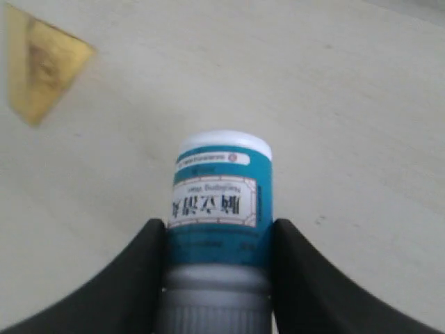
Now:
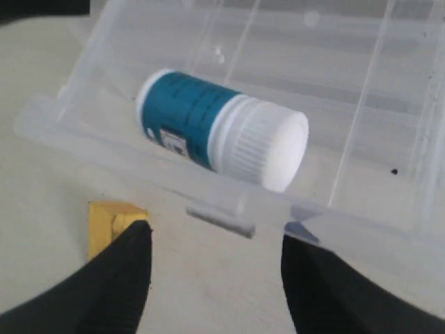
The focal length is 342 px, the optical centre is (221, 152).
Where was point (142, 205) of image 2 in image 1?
[96, 41]
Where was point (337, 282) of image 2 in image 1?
on the gripper
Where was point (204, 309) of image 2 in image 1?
[133, 170]
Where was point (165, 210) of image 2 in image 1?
[121, 49]
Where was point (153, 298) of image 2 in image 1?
[74, 147]
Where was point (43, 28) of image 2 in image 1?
out of view
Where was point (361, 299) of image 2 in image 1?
on the gripper
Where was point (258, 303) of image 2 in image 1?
hidden
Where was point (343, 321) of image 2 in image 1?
on the gripper
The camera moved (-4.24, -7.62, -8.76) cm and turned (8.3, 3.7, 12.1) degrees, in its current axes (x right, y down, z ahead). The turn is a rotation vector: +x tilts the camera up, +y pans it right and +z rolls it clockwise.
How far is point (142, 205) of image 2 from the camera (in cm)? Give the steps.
In image 1: (96, 41)
Lens distortion: small
With the camera's turn undone = (96, 41) rotated by (-8.3, -3.7, -12.1) degrees = (59, 122)
Disparity in x = 59 − 142 = -83 px
Pixels from centre = 59 − 221 = -162 px
Depth = (focal length × move right − pixels from centre × move ahead) / disparity = (342 × (-4.24) − (-162) × (-8.76)) / (-83) = (-1450.08 − 1419.12) / (-83) = -2869.2 / (-83) = 34.6 cm
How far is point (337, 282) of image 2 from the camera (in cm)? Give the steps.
In image 1: it moves with the camera, so can't triangulate
Estimated depth ≈ 8.0 cm
